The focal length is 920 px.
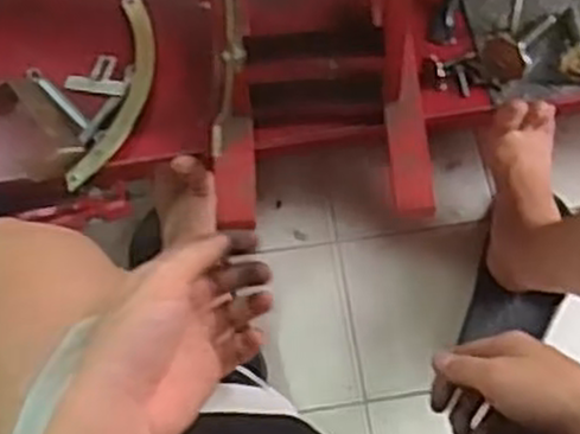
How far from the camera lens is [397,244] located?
1.103m

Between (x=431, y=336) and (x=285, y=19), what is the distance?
390 mm

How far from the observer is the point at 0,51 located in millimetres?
1016

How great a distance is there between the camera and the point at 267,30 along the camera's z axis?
1.010 meters

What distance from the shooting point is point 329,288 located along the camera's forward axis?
3.543ft

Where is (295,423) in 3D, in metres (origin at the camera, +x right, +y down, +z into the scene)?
(0.004, 0.124, 0.558)

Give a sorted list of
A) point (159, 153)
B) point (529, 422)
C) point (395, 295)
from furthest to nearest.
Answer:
point (395, 295), point (159, 153), point (529, 422)

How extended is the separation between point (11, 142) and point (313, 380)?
1.364 feet

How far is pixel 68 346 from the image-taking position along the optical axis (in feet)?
1.634

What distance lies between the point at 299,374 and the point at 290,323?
0.060 m

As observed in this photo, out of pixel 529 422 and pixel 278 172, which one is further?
pixel 278 172

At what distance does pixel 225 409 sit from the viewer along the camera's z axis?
52.6 cm

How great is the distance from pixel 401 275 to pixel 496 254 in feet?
0.405

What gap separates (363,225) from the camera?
111.5 centimetres

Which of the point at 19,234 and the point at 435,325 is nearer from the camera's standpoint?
the point at 19,234

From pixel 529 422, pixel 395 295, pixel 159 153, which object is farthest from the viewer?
pixel 395 295

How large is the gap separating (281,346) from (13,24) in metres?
0.468

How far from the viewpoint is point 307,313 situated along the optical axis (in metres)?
1.065

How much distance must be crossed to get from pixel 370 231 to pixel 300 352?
0.173m

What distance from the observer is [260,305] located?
53.1 centimetres

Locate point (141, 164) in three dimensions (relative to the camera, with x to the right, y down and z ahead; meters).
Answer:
(-0.152, -0.054, 0.953)

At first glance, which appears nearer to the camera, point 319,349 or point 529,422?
point 529,422

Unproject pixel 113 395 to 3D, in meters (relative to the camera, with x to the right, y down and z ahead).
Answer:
(-0.084, 0.085, 0.442)
